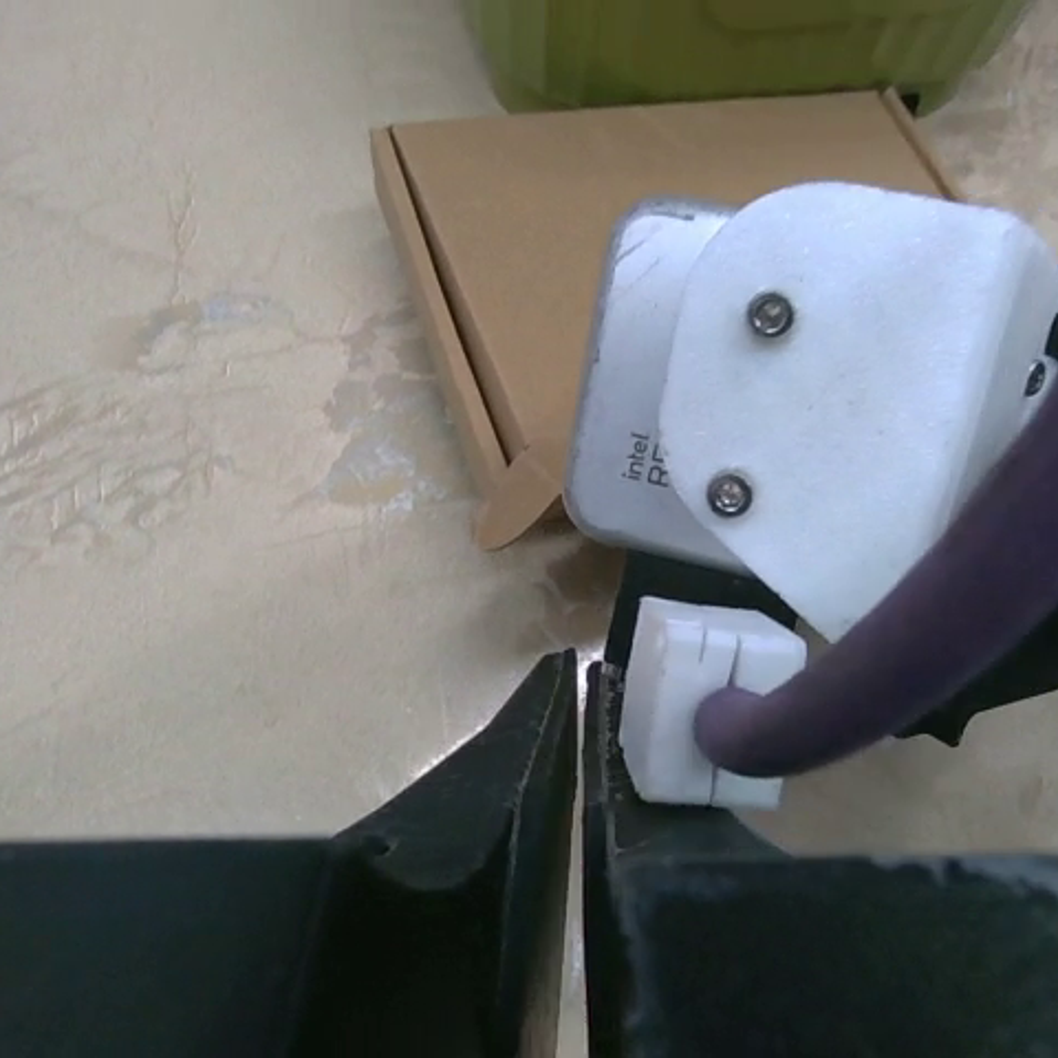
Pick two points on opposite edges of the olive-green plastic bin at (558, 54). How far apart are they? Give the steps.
Actual size ≈ 20.2 cm
Edges: (486, 55), (990, 55)
Size in the image = 990 − 486 = 504 px
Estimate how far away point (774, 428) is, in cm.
9.2
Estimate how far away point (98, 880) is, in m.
0.032
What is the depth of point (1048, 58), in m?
0.410
